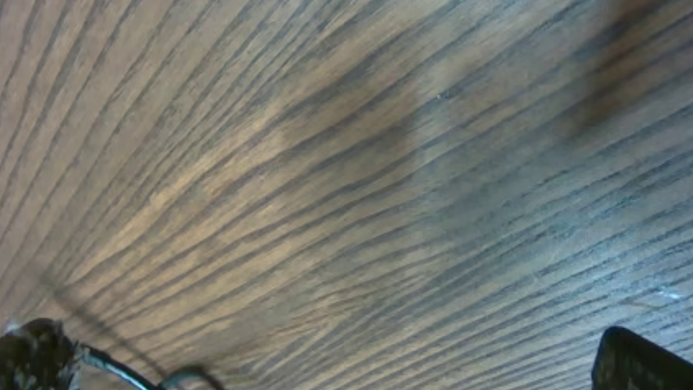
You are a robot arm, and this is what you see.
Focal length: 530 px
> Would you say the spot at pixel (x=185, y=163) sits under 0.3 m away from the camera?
yes
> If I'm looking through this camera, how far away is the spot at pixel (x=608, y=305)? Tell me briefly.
Maybe 0.142 m.
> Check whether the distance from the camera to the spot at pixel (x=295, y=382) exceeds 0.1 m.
yes
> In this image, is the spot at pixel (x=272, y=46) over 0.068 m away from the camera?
yes
